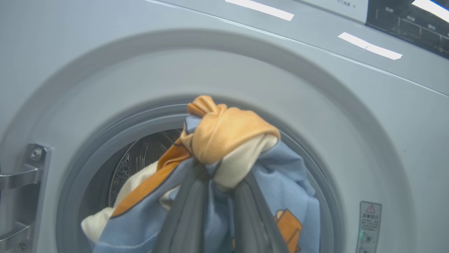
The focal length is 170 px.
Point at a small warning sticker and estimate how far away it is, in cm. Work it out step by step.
Location: (369, 221)
Endpoints: (358, 226), (379, 228)
Span in the image = √((379 − 358)² + (228 − 226)²) = 21 px
Actual span ≈ 2.2 cm
Depth = focal length × actual span ÷ span in the image = 170 × 2.2 ÷ 21 = 17.8 cm
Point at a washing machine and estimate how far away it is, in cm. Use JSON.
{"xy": [315, 105], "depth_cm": 16.3}
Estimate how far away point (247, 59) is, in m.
0.167
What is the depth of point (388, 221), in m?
0.165
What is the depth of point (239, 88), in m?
0.168
